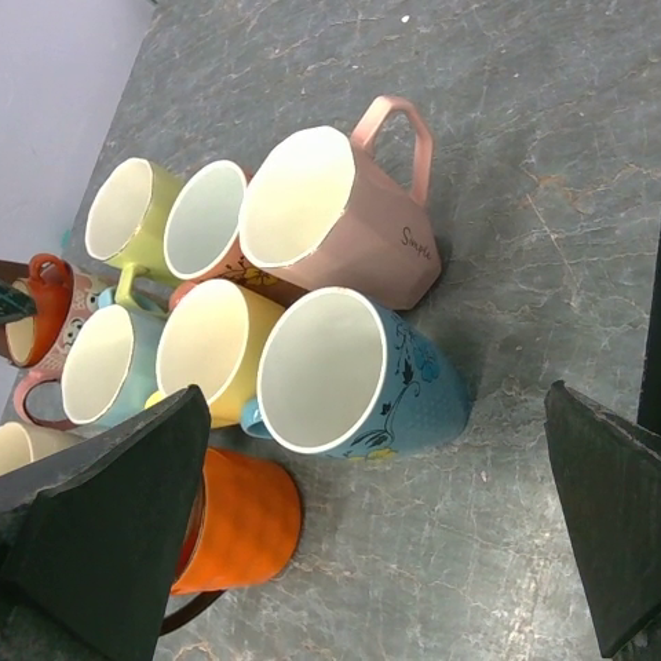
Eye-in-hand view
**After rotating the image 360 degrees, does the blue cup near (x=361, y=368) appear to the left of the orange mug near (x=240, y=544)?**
no

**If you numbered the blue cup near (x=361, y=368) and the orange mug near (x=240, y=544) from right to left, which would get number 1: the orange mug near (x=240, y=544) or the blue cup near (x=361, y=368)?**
the blue cup

